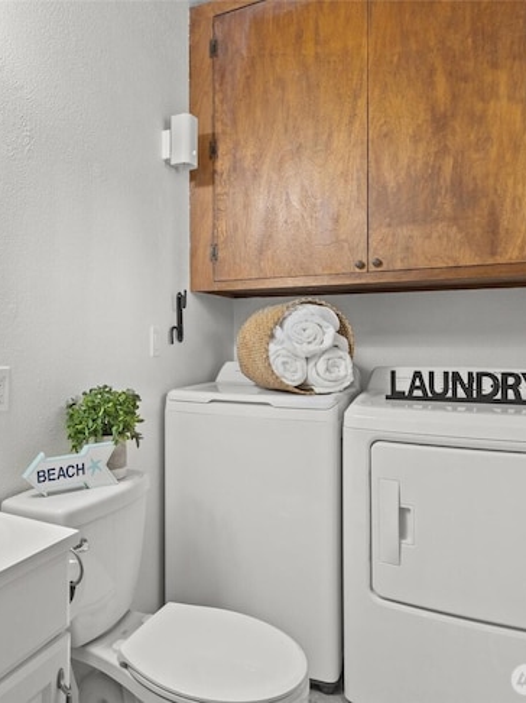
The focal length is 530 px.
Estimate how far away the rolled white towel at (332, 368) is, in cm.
180.5
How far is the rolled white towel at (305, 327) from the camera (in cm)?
178.2
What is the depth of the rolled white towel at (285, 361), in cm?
179.9
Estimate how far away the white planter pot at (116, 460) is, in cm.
146.8
